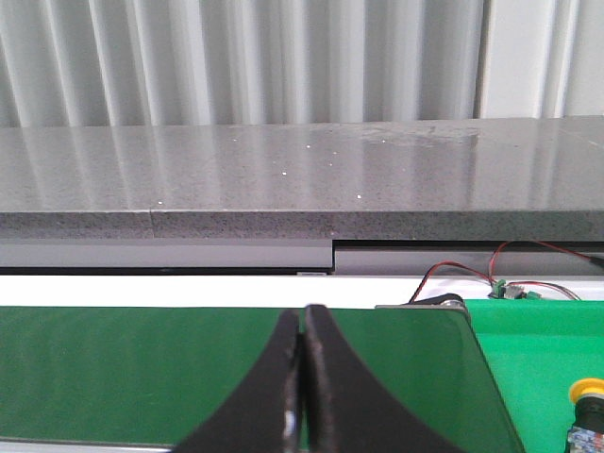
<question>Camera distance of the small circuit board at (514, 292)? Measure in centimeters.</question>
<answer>About 52.7cm</answer>
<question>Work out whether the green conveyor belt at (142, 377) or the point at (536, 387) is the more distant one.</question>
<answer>The point at (536, 387)</answer>
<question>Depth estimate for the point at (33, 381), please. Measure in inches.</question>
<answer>About 13.1in</answer>
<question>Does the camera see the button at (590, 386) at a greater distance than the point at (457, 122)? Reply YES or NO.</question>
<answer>NO</answer>
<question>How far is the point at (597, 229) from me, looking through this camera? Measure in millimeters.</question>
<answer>About 531mm</answer>
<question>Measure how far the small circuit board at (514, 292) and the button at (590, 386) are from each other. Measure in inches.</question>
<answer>About 7.0in</answer>
